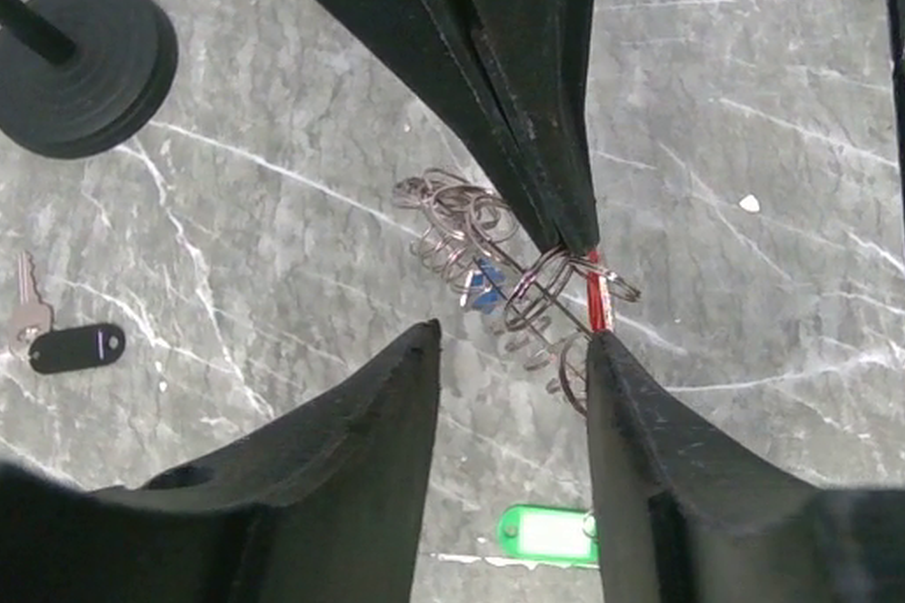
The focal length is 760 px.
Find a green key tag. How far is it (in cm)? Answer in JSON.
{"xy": [547, 533], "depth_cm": 33.6}
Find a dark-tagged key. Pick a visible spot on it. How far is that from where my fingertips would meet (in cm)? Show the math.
Where the fingertips would meet: at (511, 345), depth ≈ 14.9 cm
Dark-tagged key: at (71, 348), depth ≈ 38.3 cm
Ahead = object depth - fingertip depth = 38.3 - 14.9 = 23.4 cm
Right of the fingertips ≈ -23.4 cm
Down from the fingertips ≈ 3.0 cm
Straight-line distance = sqrt(ahead^2 + right^2 + down^2) = sqrt(23.4^2 + (-23.4)^2 + 3.0^2) = 33.2 cm
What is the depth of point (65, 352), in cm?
38.3
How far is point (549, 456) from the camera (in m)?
0.349
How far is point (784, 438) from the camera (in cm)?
34.0
